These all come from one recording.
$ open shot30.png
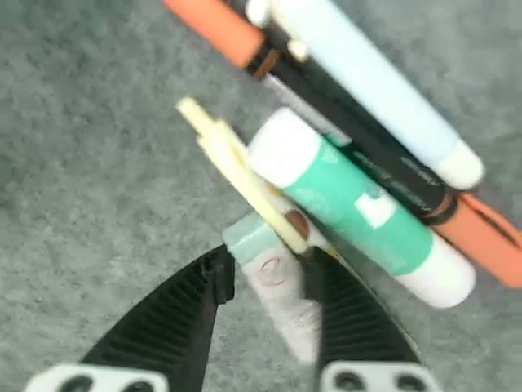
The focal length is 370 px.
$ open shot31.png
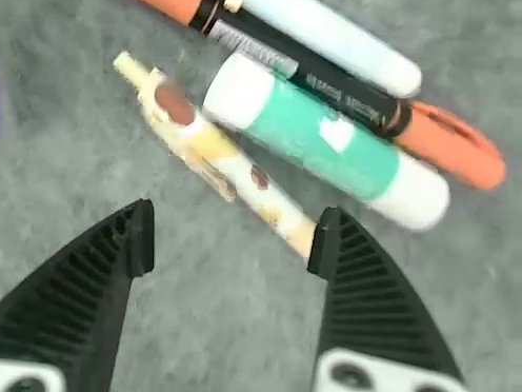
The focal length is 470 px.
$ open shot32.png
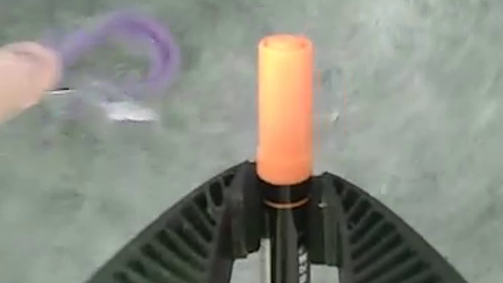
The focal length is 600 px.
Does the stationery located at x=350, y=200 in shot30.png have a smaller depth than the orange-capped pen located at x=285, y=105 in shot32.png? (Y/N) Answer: Y
